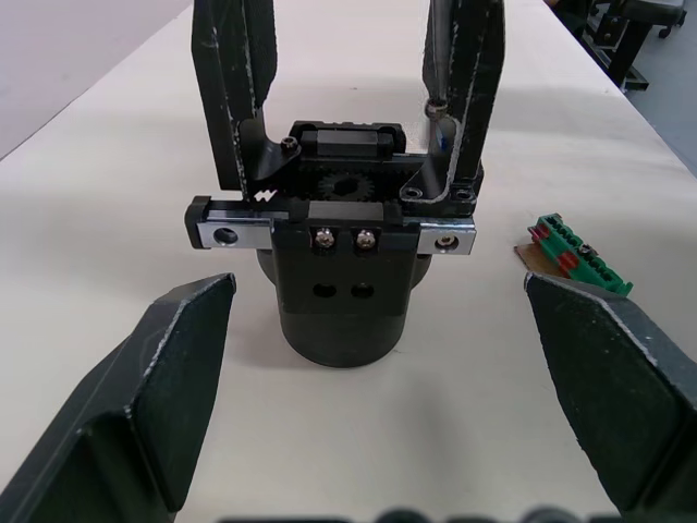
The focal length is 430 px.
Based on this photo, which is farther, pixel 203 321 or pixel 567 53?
pixel 567 53

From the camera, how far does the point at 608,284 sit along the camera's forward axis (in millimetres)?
164

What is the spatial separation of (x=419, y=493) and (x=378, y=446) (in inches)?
0.69

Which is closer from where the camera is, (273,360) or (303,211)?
(303,211)

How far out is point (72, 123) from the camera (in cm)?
28.6

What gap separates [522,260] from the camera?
194 mm

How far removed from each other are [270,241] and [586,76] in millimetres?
353

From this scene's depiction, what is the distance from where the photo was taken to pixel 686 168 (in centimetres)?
24.4

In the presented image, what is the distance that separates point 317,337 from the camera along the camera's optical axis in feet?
0.446

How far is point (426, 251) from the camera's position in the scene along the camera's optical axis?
109 millimetres

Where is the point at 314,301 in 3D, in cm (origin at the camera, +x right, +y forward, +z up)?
(-0.8, 11.0, -1.0)

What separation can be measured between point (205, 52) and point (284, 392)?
0.341ft

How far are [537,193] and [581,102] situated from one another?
0.435 ft

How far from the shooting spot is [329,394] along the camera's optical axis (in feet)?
0.467

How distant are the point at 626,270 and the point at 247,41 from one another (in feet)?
0.607

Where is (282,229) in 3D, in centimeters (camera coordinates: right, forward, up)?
(-1.4, 9.7, 0.7)

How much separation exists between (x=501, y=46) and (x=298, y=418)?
116mm

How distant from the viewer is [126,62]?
36.7cm

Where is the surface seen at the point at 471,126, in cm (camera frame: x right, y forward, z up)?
(2.6, 8.8, 2.8)

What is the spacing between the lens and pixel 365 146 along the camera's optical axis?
12.2 centimetres

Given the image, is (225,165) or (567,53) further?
(567,53)

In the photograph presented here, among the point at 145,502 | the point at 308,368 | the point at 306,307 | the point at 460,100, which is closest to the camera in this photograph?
the point at 145,502

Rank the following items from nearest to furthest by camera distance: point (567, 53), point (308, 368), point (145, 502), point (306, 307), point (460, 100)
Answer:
point (145, 502)
point (460, 100)
point (306, 307)
point (308, 368)
point (567, 53)
